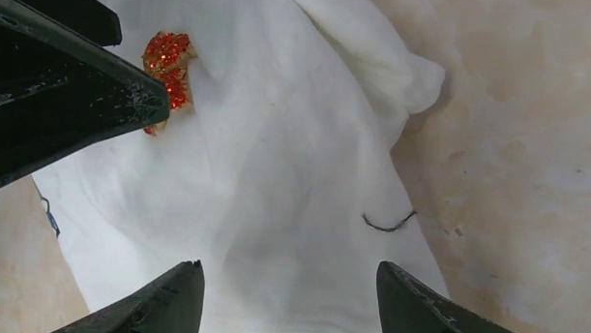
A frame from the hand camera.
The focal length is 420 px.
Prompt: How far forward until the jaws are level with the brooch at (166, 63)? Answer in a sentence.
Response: Measured along the approach axis, the fingertips are short of the brooch at (166, 63) by 3.4 inches.

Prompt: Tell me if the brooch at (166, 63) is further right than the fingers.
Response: nope

